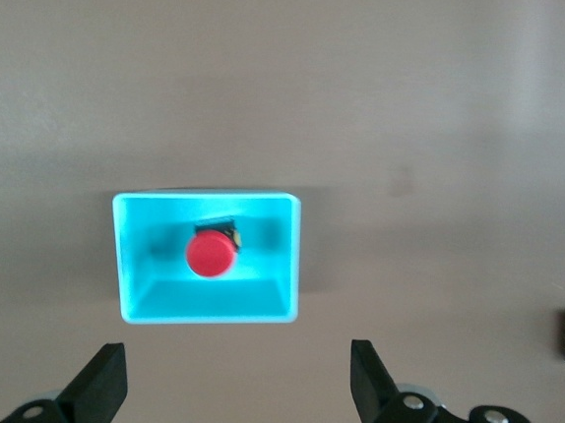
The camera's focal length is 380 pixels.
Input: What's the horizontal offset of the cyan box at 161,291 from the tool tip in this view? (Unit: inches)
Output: Roughly 3 inches left for the cyan box at 161,291.
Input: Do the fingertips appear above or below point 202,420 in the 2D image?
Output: The fingertips appear above point 202,420 in the 2D image.
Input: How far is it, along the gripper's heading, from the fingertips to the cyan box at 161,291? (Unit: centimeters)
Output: Still 19 centimeters.
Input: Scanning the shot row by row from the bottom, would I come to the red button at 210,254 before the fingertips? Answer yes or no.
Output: No.
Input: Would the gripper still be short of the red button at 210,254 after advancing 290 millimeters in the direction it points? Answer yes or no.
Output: no
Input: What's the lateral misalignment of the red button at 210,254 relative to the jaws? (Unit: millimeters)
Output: It comes to 32 millimeters left.
